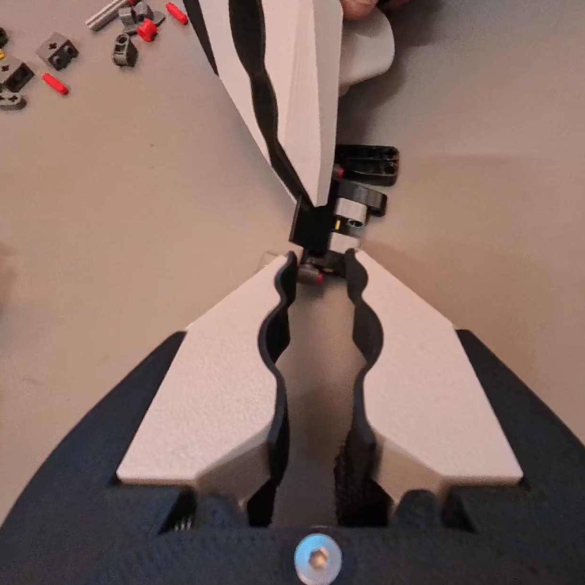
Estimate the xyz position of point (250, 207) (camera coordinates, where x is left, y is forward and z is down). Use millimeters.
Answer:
(17, 177, -38)

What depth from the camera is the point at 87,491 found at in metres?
0.06

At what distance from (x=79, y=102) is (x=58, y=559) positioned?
0.714ft

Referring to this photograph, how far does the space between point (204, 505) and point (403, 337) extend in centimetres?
5.5

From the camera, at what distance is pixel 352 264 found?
0.398ft

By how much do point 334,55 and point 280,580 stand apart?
0.14 m

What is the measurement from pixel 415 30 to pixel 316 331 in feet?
0.54

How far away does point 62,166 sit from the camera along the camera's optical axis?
7.80 inches

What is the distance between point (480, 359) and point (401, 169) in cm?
11.4

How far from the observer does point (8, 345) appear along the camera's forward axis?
17.4 centimetres

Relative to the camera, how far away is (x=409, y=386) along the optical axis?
0.08m

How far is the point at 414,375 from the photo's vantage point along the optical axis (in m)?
0.08

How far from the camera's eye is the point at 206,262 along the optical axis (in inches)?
6.78

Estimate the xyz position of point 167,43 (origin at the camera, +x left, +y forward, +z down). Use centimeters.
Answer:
(6.4, 21.2, -13.3)

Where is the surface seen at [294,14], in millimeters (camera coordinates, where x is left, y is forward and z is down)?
(-2, 115, -83)

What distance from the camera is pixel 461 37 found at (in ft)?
0.61

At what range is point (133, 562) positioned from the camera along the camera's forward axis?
51mm
